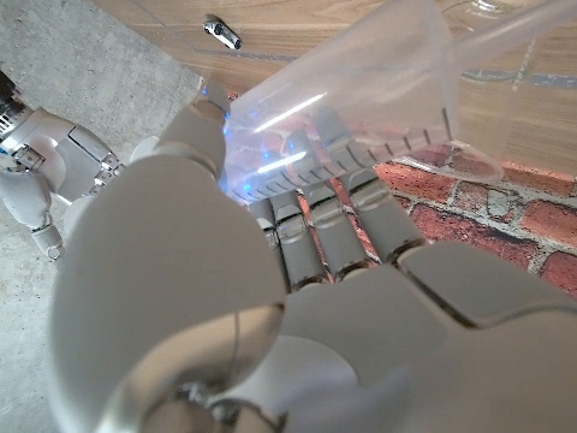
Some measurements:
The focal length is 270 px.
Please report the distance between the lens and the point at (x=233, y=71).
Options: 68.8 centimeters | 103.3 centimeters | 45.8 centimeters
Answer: 68.8 centimeters
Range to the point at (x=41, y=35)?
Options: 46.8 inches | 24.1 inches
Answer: 24.1 inches
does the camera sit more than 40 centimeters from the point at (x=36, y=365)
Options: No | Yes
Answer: Yes
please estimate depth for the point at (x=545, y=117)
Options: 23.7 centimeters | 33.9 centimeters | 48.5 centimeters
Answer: 33.9 centimeters
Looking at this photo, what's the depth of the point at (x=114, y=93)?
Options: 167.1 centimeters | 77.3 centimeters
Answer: 77.3 centimeters
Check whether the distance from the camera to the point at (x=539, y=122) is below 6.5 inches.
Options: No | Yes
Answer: No
